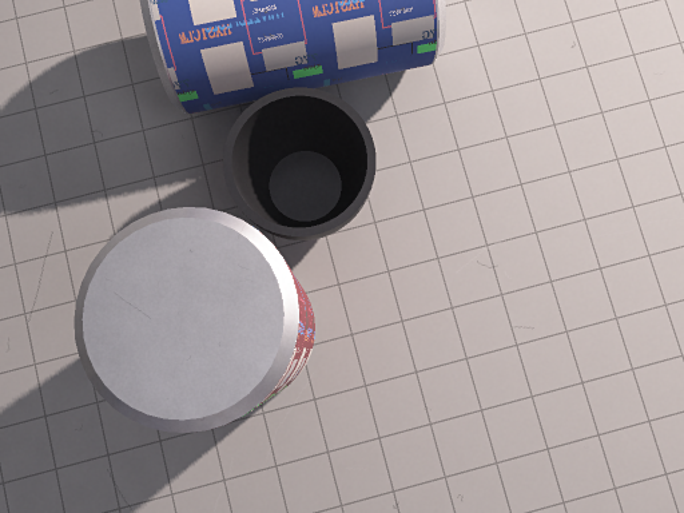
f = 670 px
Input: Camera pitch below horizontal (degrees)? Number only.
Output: 82
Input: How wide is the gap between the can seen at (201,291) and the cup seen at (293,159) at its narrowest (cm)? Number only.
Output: 0.9
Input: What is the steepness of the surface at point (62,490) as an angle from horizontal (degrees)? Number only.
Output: 0
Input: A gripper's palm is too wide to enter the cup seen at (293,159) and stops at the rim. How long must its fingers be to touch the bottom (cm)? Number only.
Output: 4.3
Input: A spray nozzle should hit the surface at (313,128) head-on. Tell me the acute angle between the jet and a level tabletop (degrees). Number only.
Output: 20
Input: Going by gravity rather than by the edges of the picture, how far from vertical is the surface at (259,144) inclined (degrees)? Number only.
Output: 17
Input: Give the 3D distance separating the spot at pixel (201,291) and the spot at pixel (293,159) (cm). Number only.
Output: 14.2
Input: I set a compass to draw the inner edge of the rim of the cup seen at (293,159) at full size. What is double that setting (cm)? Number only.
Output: 5.6
